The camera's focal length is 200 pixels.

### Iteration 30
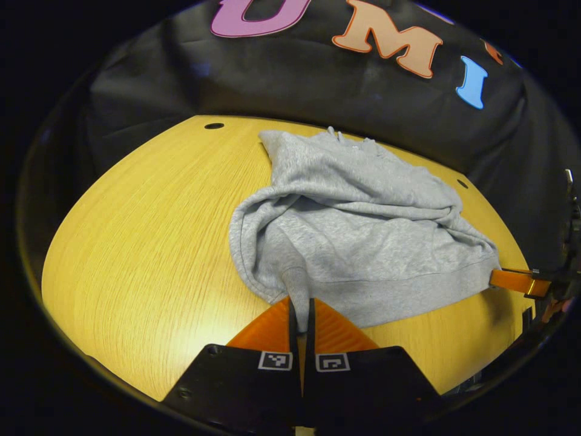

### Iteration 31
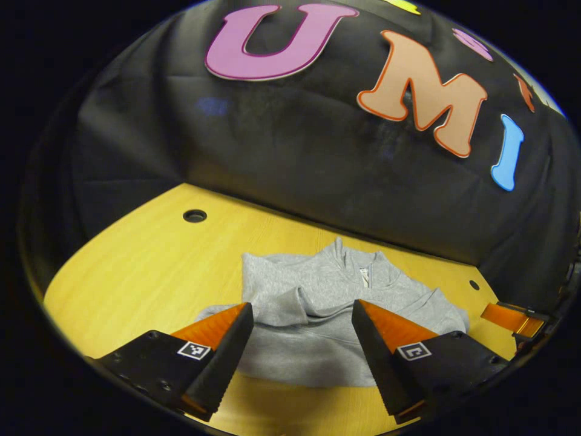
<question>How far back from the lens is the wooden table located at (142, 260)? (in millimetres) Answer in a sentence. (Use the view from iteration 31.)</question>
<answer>Its depth is about 236 mm.</answer>
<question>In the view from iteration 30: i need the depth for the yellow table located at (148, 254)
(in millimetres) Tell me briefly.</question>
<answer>Around 164 mm.</answer>
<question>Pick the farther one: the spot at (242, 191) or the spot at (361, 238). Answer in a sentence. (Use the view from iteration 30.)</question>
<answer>The spot at (242, 191) is the more distant one.</answer>
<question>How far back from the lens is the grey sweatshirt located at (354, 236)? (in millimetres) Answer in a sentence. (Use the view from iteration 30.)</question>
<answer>I'd say 215 mm.</answer>
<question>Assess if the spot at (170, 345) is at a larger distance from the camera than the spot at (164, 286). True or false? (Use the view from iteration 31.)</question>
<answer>false</answer>
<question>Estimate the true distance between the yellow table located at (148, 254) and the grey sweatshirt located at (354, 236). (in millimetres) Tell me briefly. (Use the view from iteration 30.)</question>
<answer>Roughly 234 mm.</answer>
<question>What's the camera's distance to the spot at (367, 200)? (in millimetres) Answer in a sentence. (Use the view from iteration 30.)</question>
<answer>Its depth is about 247 mm.</answer>
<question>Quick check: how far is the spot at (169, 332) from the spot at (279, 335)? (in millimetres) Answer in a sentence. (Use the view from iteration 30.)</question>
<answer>The distance is about 109 mm.</answer>
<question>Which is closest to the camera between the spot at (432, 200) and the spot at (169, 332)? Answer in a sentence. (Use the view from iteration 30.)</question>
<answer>The spot at (169, 332) is nearer.</answer>
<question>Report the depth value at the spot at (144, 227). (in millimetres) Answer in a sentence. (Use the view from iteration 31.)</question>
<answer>The camera is 299 mm from the spot at (144, 227).</answer>
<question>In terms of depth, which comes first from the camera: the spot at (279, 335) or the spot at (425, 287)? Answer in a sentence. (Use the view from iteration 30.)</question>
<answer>The spot at (279, 335) is in front.</answer>
